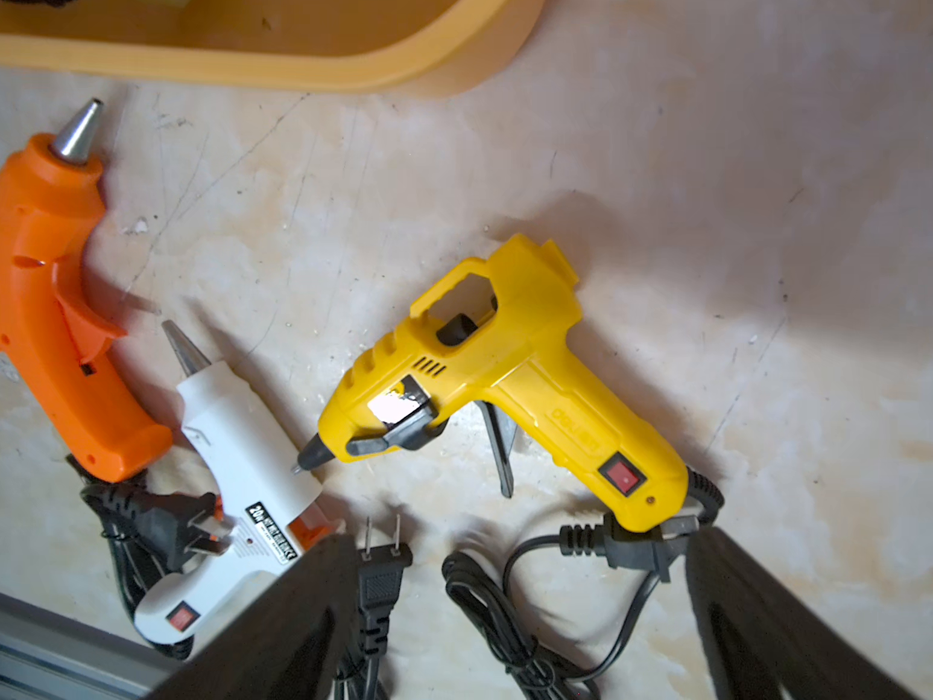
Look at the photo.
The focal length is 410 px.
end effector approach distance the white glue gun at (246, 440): 77 millimeters.
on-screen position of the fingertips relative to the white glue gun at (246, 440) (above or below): Below.
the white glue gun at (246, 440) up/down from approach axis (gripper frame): Down by 31 millimeters.
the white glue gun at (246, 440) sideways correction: Left by 120 millimeters.
